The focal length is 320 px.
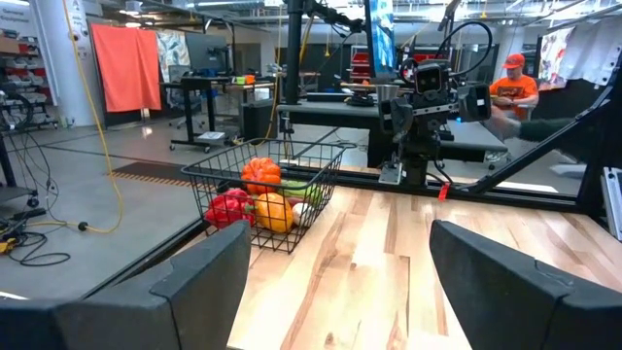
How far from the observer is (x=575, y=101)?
12.656ft

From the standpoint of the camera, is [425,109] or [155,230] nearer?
[425,109]

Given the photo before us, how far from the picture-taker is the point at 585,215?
66.0 cm

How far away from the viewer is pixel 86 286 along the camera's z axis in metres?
1.69

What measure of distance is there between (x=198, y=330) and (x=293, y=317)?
1.100 ft

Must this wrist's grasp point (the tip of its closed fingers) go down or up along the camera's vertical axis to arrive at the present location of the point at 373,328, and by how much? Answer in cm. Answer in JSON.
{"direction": "down", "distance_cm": 15.5}

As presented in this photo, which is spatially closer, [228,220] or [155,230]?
[228,220]

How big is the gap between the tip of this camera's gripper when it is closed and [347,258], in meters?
0.41

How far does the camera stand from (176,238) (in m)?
0.51

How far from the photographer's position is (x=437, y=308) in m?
0.39

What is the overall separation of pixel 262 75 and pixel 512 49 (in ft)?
12.30

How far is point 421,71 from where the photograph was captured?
22.38 inches

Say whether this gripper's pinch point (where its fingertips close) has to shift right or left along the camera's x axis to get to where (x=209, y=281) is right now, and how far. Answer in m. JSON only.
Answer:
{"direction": "left", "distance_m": 0.035}

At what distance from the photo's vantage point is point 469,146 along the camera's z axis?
3.314 ft

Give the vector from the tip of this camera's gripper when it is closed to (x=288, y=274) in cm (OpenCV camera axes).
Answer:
(-4.7, 12.1, 34.6)

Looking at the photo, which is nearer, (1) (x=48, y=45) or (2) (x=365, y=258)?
(2) (x=365, y=258)

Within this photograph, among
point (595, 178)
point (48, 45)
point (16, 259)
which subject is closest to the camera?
point (595, 178)

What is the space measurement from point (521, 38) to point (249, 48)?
411.7 centimetres

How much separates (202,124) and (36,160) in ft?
6.76

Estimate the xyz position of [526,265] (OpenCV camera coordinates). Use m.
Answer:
(0.048, 0.020, 0.071)

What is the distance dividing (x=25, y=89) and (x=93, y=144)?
1.81 m

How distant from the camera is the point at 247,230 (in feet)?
0.34

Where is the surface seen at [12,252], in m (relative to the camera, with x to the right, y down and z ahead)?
(-1.935, 0.478, 2.001)

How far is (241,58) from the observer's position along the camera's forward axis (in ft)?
17.32

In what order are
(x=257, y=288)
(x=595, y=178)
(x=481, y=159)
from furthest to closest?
(x=481, y=159) → (x=595, y=178) → (x=257, y=288)

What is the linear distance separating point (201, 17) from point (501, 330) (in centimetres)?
625.1

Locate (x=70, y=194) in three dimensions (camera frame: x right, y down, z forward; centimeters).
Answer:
(-223.6, 15.7, 286.2)
